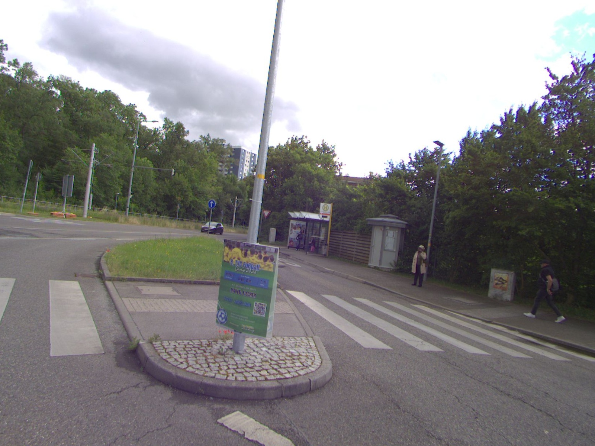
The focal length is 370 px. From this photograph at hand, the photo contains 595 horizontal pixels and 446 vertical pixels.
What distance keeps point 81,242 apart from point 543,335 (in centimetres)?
1554

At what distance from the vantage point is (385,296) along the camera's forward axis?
11.9m

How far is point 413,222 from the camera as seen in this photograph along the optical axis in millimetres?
18635

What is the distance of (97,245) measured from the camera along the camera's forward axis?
13.7 m

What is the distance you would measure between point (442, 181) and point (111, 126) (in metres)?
66.9

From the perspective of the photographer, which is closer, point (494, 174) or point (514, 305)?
point (514, 305)

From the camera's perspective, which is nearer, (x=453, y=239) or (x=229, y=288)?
(x=229, y=288)

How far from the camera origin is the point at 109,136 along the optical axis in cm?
6959

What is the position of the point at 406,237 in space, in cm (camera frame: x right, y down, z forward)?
(569, 74, 1928)

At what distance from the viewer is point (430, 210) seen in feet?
62.1

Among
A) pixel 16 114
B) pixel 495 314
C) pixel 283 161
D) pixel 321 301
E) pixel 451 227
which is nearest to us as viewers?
pixel 321 301

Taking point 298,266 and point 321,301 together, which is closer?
point 321,301

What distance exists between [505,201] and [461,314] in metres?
4.90

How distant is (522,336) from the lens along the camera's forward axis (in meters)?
8.81

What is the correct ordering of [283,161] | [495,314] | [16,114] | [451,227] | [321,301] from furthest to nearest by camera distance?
[16,114] → [283,161] → [451,227] → [495,314] → [321,301]

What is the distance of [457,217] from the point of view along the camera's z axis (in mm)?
15760

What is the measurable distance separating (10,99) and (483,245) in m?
67.5

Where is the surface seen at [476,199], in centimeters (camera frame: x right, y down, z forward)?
(702, -90, 1460)

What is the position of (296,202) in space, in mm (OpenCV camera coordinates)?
(-151, -1821, 34720)

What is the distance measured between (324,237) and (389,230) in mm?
7330

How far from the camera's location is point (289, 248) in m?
29.8

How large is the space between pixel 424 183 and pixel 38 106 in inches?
2353

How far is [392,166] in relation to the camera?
2365 cm
